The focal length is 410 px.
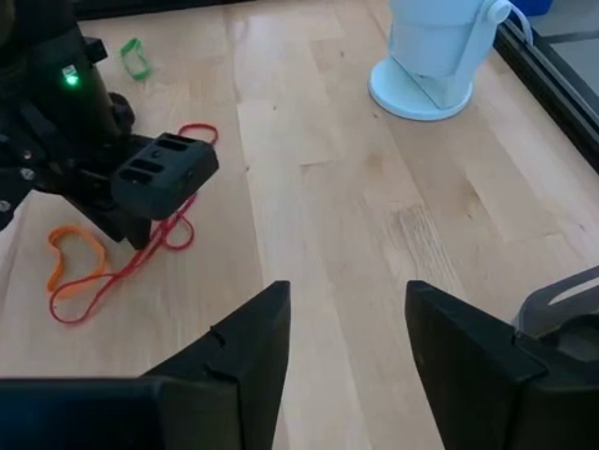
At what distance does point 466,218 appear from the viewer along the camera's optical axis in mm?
320

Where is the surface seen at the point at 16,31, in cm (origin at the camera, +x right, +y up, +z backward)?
(-13.3, 9.1, -19.1)

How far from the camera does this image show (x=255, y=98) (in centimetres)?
41.6

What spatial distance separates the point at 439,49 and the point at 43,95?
0.290m

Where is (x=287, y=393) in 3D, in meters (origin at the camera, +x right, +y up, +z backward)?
(-0.007, -0.104, -0.248)

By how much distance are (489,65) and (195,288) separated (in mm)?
386

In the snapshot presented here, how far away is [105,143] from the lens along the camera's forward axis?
241mm

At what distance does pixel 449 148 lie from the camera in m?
0.366

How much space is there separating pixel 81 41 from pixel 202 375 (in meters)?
0.223

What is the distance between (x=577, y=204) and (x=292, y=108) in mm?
268

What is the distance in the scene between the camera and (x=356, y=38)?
0.475 metres

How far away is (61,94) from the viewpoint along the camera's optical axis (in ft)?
0.698

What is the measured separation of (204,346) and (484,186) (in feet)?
1.068

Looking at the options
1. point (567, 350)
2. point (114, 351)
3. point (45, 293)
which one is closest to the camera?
point (567, 350)

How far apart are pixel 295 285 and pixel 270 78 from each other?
0.249m

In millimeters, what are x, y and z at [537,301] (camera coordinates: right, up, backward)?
(117, -38, -195)

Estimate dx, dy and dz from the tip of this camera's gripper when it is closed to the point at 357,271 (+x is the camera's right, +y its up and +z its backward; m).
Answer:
(0.030, -0.015, -0.187)

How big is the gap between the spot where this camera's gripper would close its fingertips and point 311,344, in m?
0.168

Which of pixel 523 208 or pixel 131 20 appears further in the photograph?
pixel 131 20

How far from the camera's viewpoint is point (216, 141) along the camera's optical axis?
380 mm

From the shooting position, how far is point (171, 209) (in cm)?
21.4

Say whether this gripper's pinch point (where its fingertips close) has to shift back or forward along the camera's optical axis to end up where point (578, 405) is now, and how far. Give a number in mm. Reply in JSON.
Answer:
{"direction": "back", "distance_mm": 62}

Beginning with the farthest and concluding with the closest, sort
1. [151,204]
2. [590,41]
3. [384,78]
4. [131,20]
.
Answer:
[590,41] → [131,20] → [384,78] → [151,204]

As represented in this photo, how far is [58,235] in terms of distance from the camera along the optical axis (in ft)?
1.061

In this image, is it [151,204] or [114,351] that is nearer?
[151,204]

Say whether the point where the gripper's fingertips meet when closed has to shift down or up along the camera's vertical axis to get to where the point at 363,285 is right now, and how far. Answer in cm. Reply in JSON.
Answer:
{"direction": "down", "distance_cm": 2.4}

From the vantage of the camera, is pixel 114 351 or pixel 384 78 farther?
pixel 384 78
